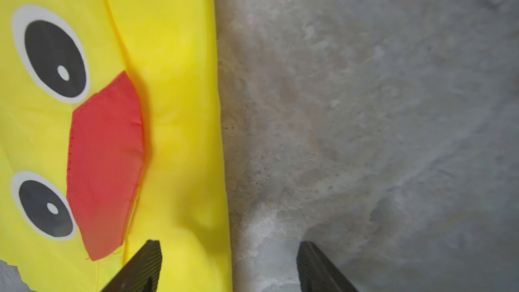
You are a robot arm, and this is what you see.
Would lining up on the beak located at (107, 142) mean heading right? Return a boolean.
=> false
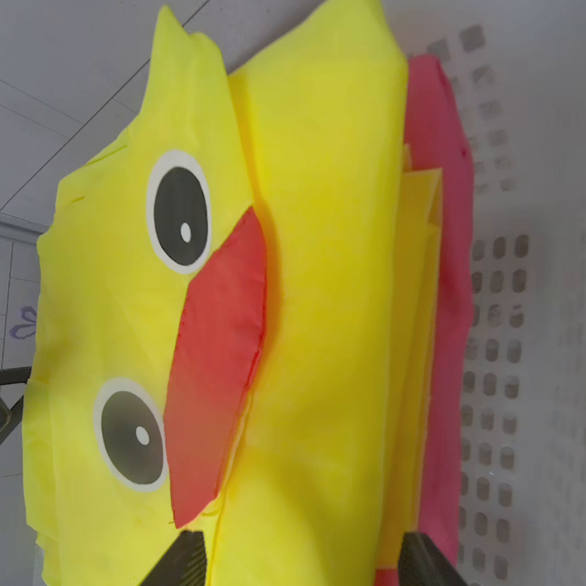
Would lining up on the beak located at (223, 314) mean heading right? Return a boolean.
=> false
